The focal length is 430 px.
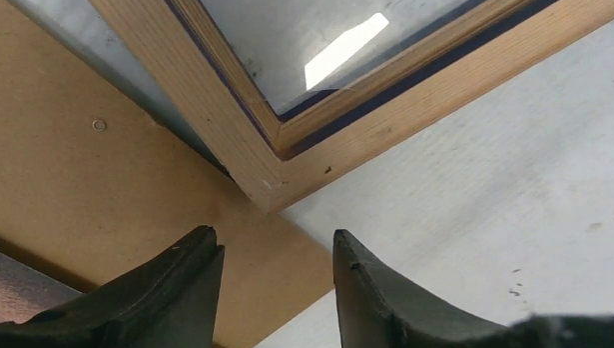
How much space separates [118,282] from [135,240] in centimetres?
6.5

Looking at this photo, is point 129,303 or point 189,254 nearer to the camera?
point 129,303

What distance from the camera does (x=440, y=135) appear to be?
160mm

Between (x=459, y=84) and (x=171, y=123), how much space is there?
0.291ft

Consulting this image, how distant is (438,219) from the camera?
7.14 inches

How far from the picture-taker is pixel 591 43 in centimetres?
15.3

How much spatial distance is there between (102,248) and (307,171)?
0.081 metres

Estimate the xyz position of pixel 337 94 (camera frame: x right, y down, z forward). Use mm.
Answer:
(10, -26, 141)

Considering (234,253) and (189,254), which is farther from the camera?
(234,253)

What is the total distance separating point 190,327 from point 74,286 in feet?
0.264

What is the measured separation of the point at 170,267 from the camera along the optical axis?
3.93 inches

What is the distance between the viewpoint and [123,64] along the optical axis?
4.93 inches

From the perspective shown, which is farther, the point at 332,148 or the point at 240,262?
the point at 240,262

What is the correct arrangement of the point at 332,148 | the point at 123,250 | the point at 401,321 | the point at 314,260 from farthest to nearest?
the point at 314,260, the point at 123,250, the point at 332,148, the point at 401,321

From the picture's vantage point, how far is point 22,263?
14.8cm

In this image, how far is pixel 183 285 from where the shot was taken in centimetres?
9.8

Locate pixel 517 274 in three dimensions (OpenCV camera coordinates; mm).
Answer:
(102, 49, 210)

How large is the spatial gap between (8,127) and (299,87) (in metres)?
0.088

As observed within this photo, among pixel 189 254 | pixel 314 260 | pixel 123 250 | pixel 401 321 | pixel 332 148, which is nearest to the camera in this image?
pixel 401 321

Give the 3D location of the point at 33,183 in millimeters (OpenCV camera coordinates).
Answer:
(-88, 3, 134)

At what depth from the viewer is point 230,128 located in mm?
122

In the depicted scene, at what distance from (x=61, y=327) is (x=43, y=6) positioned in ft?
0.304

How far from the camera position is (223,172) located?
14.8 centimetres
